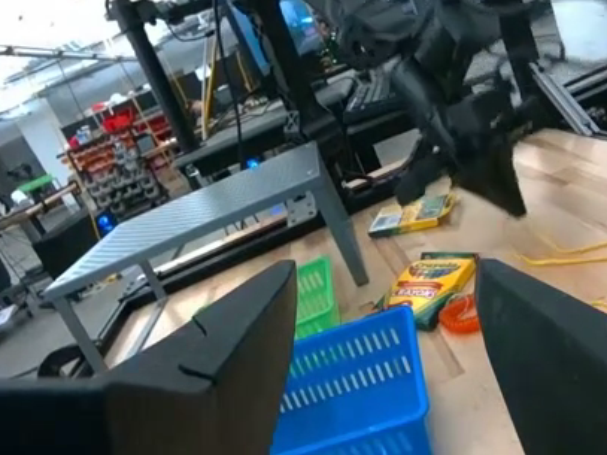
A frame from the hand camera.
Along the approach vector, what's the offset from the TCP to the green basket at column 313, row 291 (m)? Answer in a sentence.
Looking down the gripper's axis, the fingertips are behind the green basket at column 313, row 291 by 0.340 m.
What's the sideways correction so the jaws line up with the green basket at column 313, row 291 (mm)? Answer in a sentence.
Measured left/right from the fingertips, the green basket at column 313, row 291 sits 44 mm to the left.
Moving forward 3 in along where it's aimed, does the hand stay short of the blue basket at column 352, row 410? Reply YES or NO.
YES
